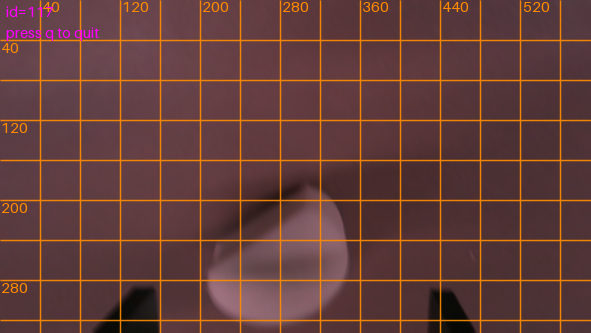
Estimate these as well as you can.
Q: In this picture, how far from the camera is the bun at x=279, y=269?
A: 20 cm.
